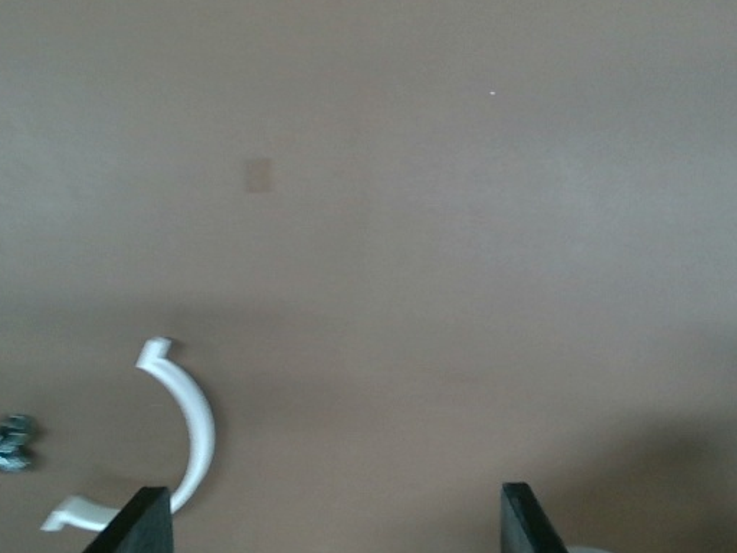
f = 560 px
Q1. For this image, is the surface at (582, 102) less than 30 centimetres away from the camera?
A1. no

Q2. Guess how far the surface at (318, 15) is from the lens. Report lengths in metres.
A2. approx. 0.478 metres

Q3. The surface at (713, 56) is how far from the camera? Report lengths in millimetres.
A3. approx. 483 millimetres

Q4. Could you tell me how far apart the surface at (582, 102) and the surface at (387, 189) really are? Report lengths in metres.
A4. approx. 0.185 metres

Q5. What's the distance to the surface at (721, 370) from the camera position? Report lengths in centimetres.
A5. approx. 50.1 centimetres

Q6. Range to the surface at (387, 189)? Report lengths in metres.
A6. approx. 0.488 metres

